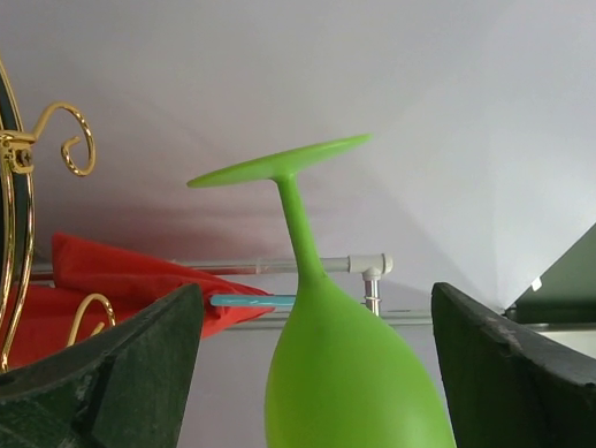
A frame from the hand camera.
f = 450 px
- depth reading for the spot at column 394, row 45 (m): 0.452
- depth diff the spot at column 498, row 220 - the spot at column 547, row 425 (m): 0.641
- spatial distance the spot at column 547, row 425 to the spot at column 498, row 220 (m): 0.702
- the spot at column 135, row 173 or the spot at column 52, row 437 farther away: spot at column 135, row 173
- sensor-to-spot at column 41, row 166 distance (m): 0.569
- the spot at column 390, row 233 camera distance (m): 0.728
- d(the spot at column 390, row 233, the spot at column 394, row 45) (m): 0.343
